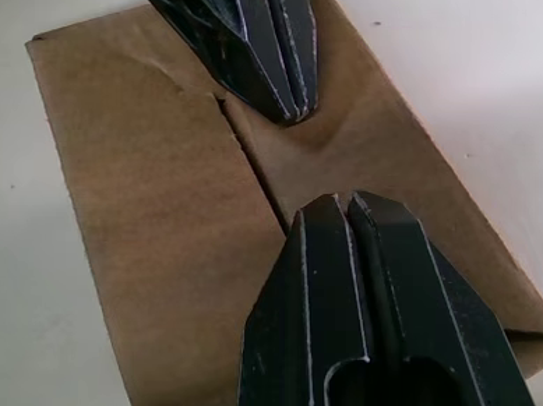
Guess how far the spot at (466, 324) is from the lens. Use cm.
6.4 centimeters

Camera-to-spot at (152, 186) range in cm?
10.9 centimeters

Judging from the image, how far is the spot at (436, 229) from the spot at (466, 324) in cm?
3.7 centimeters

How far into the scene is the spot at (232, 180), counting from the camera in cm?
11.0 centimeters

